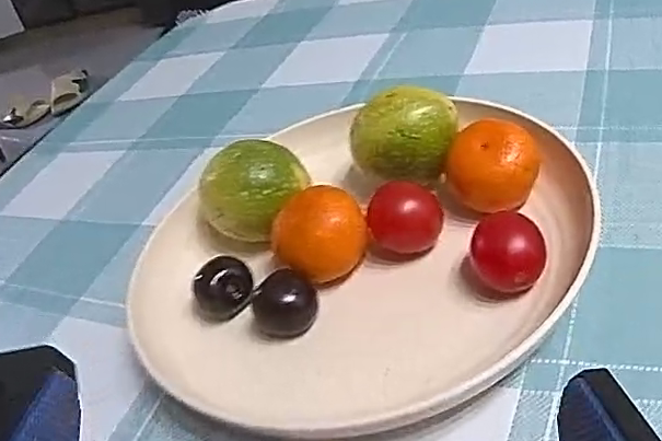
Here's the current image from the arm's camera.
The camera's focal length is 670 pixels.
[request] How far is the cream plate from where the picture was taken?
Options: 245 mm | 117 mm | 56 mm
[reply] 245 mm
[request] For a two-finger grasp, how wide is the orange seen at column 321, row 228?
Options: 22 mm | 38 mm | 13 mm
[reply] 38 mm
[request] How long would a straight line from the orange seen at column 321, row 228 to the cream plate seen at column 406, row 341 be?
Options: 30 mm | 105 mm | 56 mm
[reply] 56 mm
